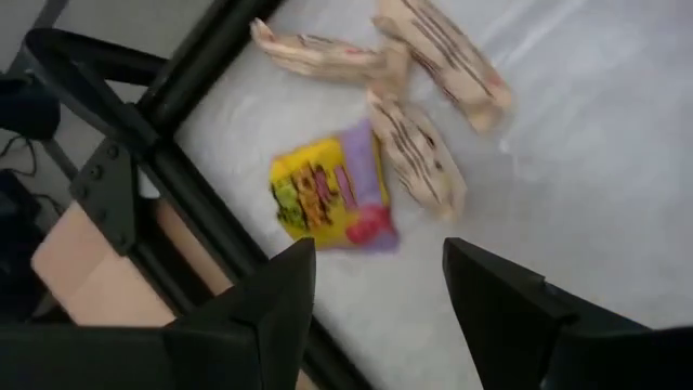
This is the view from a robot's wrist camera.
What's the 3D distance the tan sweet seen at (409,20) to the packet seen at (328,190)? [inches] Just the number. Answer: 3.4
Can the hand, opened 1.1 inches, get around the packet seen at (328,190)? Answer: No
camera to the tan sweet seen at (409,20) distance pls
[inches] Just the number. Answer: 6.2
